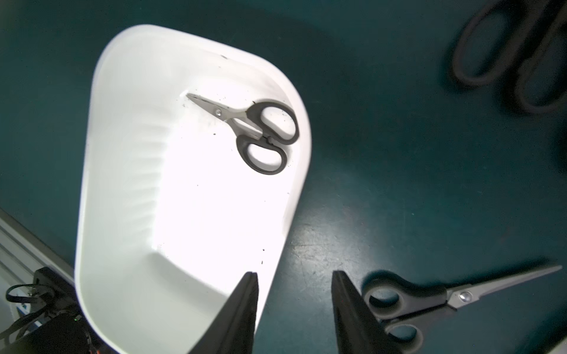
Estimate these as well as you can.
For the fingertips to be even with the small black-handled scissors at <249, 137>, the arm must advance 0.115 m.
In the eye-in-hand camera, the up/down gap between the gripper's aim and the small black-handled scissors at <249, 137> is 0.036 m up.
Lining my fingers up with the small black-handled scissors at <249, 137> takes a sideways move of 0.038 m left.
